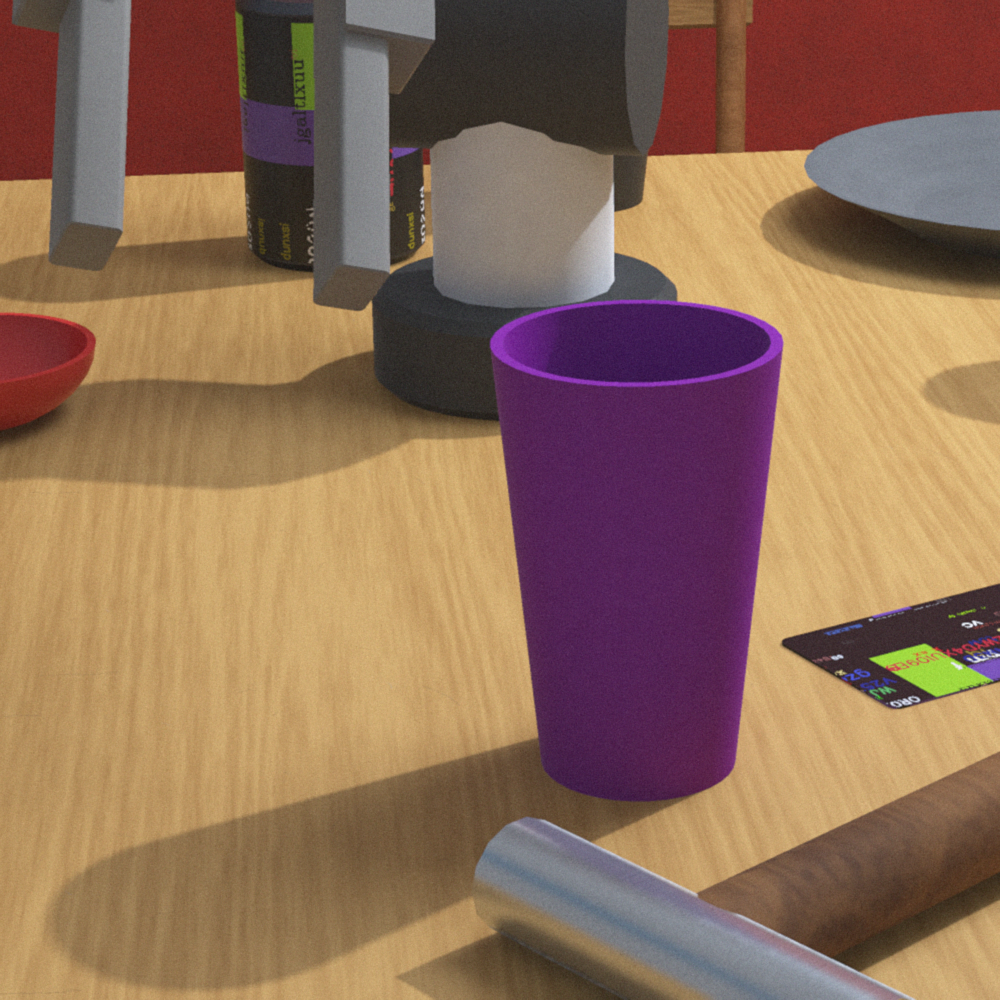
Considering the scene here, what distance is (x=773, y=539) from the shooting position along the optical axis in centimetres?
87.2

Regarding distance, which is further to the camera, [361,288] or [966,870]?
[361,288]

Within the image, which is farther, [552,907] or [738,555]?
[738,555]

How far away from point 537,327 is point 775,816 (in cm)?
13.4

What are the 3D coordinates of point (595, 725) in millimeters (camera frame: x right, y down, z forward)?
(23, 55, 700)

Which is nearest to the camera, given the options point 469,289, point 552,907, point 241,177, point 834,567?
point 552,907

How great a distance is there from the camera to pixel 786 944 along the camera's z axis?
23.02 inches

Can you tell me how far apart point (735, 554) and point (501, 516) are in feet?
0.707

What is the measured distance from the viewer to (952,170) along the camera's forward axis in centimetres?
127.0

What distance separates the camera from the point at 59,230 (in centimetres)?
67.3

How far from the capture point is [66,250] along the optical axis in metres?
0.677

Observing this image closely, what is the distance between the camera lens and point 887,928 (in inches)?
25.03

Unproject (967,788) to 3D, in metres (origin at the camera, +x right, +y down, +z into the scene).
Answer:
(0.107, 0.066, 0.652)

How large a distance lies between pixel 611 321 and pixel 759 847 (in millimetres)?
138

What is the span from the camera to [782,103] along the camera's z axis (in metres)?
3.261

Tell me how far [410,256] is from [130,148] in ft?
6.888

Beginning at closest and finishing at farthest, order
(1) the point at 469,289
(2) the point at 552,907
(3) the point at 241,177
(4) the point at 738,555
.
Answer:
(2) the point at 552,907
(4) the point at 738,555
(1) the point at 469,289
(3) the point at 241,177

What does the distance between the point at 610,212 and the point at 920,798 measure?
39.7 centimetres

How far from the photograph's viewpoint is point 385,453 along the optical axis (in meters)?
0.954

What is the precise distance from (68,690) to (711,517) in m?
0.200

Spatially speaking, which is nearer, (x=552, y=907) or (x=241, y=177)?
(x=552, y=907)

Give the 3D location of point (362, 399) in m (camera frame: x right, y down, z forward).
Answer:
(-0.049, -0.035, 1.008)

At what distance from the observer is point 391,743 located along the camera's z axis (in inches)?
29.17
